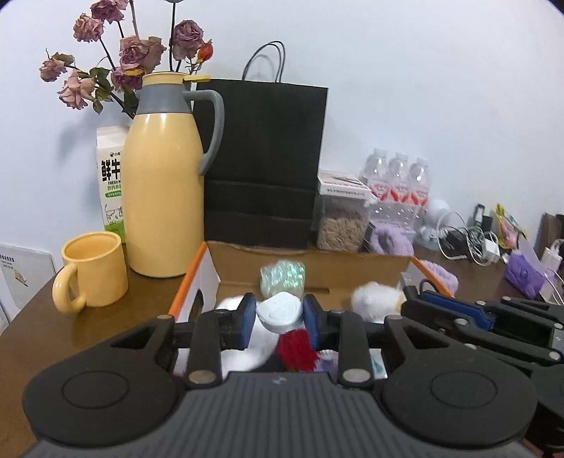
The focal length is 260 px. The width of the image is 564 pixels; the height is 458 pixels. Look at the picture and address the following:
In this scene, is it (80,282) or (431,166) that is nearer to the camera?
(80,282)

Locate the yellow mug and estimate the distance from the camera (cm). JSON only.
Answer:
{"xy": [93, 270], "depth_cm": 27.9}

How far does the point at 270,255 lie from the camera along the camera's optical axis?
0.381 meters

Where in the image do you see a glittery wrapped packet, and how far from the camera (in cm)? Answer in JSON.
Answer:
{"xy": [283, 278], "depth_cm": 34.3}

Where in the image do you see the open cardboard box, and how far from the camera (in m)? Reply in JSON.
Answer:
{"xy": [353, 266], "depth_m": 0.397}

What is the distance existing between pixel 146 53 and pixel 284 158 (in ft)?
1.071

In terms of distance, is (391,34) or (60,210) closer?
(391,34)

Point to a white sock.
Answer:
[249,351]

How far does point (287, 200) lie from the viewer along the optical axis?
1.710ft

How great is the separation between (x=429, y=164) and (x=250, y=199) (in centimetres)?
49.5

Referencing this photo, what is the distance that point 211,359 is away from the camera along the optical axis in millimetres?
67

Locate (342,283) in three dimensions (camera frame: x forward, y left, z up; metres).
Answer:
(0.409, -0.100, -0.077)

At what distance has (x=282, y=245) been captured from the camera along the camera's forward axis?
1.806 ft

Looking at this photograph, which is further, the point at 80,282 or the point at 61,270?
the point at 80,282

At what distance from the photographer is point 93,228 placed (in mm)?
630

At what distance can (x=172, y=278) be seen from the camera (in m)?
0.397

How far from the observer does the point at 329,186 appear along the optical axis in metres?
0.470

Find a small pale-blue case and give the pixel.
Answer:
[280, 312]

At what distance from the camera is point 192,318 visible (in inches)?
10.29

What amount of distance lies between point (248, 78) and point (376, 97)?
0.311 m

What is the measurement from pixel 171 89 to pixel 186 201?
17.3 cm

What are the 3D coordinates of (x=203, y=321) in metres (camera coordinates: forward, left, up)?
(0.091, 0.028, -0.032)
